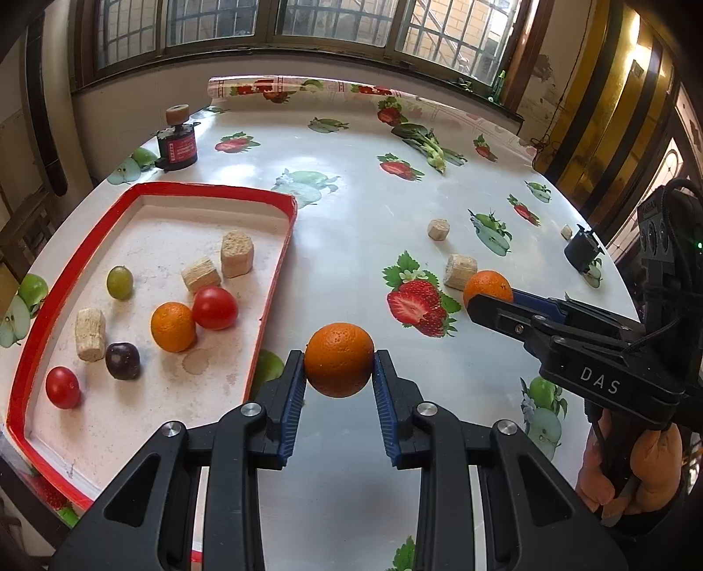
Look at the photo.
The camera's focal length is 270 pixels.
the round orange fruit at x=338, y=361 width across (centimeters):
3
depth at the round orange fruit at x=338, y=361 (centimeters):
11
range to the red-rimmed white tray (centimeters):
24
